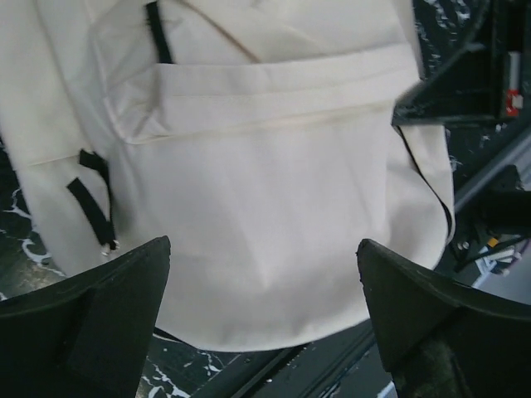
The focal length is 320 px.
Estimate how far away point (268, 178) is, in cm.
24.3
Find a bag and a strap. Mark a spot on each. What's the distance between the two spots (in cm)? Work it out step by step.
Bag: pixel (235, 116), depth ~ 22.9 cm
Strap: pixel (155, 18), depth ~ 22.1 cm
Difference in the image plane ~ 8.6 cm
Depth difference = 22.9 - 22.1 = 0.8 cm
Total distance = sqrt(difference in the image plane**2 + depth difference**2) = sqrt(8.6**2 + 0.8**2) = 8.6 cm
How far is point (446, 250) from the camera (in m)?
0.448
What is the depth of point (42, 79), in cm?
22.3
